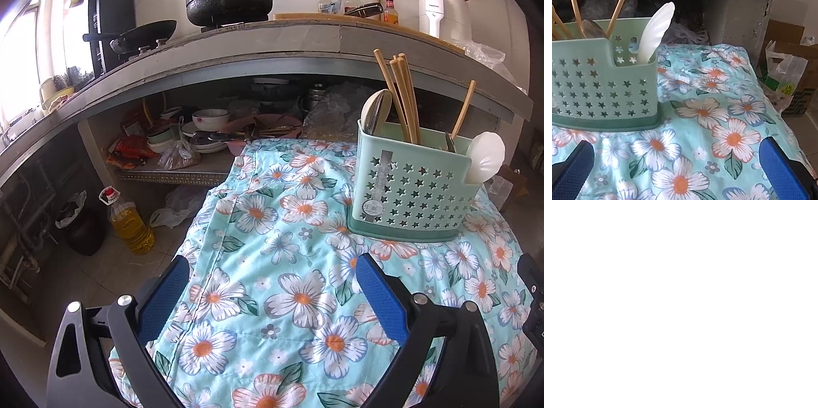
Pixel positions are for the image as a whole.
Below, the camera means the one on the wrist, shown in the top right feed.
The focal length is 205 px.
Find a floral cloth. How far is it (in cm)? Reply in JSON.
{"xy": [694, 181], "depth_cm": 21.5}
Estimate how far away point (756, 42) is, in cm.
54.6
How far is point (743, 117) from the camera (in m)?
0.291
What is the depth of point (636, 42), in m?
0.270
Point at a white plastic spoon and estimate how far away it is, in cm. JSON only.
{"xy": [656, 31], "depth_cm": 20.9}
